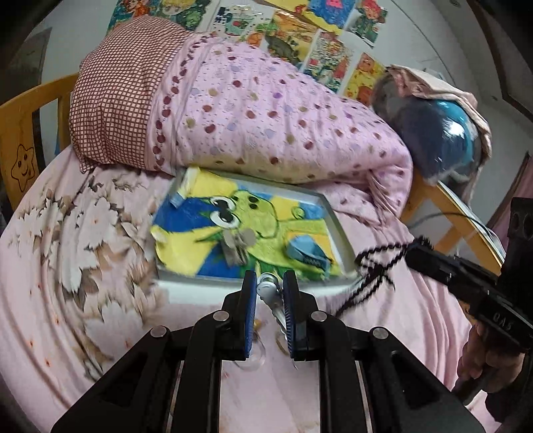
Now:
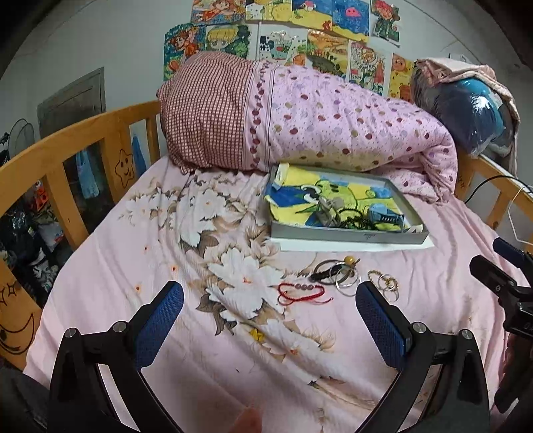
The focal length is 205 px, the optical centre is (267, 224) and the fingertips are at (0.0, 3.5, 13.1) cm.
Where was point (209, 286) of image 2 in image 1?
[88, 357]
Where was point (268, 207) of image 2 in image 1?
[154, 244]
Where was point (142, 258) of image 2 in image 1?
[29, 305]
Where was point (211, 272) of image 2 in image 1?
[88, 338]
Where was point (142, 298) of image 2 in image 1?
[36, 357]
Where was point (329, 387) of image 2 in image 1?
out of view
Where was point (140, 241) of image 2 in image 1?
[26, 281]
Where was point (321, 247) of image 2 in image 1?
[218, 299]
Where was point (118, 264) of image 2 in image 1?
[10, 311]
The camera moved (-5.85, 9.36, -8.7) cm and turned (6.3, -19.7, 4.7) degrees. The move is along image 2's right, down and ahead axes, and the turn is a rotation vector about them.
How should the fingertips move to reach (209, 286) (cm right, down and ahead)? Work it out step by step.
Match in image 1: (88, 357)
Lens distortion: too large to triangulate
Depth by eye: about 24.5 cm
Right of the camera: about -7.4 cm
Down from the camera: about 7.8 cm
From the fingertips = (right, down, depth) - fingertips = (-7.4, 7.8, 24.5) - (0.0, 3.5, 13.1) = (-7.4, 4.3, 11.4) cm
If I closed now, would that point be between the fingertips? no
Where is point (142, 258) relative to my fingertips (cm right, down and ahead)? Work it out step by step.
Match in image 1: (29, 305)
Lens distortion: too large to triangulate
Depth by eye: about 27.2 cm
Right of the camera: about -19.3 cm
Down from the camera: about 5.2 cm
From the fingertips = (right, down, depth) - fingertips = (-19.3, 5.2, 27.2) - (0.0, 3.5, 13.1) = (-19.3, 1.7, 14.1) cm
If I closed now, would that point be between the fingertips? no
